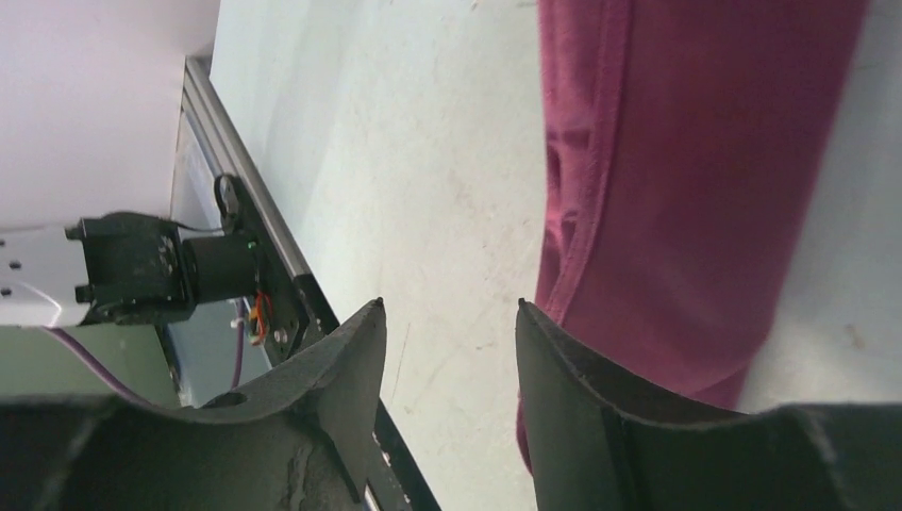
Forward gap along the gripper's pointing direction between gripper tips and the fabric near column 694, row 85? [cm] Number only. 5.1
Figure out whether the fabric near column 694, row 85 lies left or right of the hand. right
